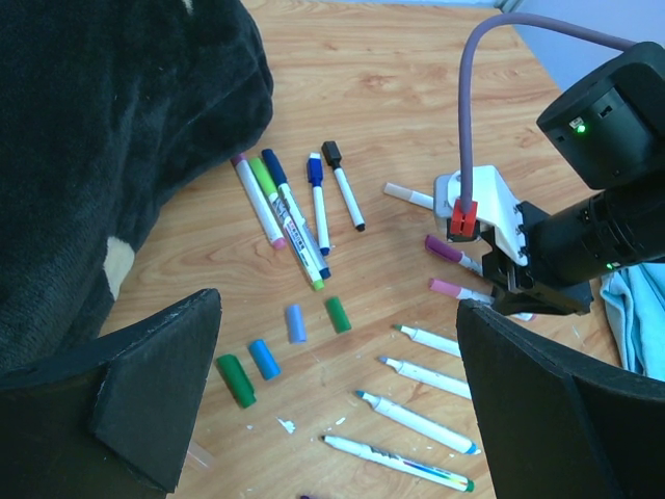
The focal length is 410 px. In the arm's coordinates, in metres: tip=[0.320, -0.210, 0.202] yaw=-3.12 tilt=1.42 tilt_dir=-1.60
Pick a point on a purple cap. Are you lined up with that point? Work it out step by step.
Purple cap: pixel (294, 314)
Going straight down, the gripper lands at: (258, 398)
Gap right in the picture ≈ 0.019 m
Gap up in the picture ≈ 0.067 m
Picture right, in the arm's axes = (cos(yaw), sin(yaw)) = (cos(-3.12), sin(-3.12)) = (-1.000, -0.022)
Picture up, in the arm's axes = (-sin(yaw), cos(yaw)) = (0.022, -1.000)
Move = gap right × picture right + gap up × picture up = 0.019 × (-1.000, -0.022) + 0.067 × (0.022, -1.000) = (-0.018, -0.067) m
New position = tip + move = (0.320, -0.210) + (-0.018, -0.067) = (0.302, -0.277) m
Distance to move = √((-0.018)² + (-0.067)²) = 0.069 m
Lined up (within 0.02 m)? 0.069 ≥ 0.02, so no
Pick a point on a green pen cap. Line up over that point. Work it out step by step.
Green pen cap: pixel (260, 171)
Going straight down, the gripper lands at: (258, 398)
Gap right in the picture ≈ -0.027 m
Gap up in the picture ≈ 0.202 m
Picture right, in the arm's axes = (cos(yaw), sin(yaw)) = (cos(-3.12), sin(-3.12)) = (-1.000, -0.022)
Picture up, in the arm's axes = (-sin(yaw), cos(yaw)) = (0.022, -1.000)
Move = gap right × picture right + gap up × picture up = -0.027 × (-1.000, -0.022) + 0.202 × (0.022, -1.000) = (0.031, -0.201) m
New position = tip + move = (0.320, -0.210) + (0.031, -0.201) = (0.351, -0.411) m
Distance to move = √(0.031² + (-0.201)²) = 0.203 m
Lined up to begin with (within 0.02 m)? 0.203 ≥ 0.02, so no
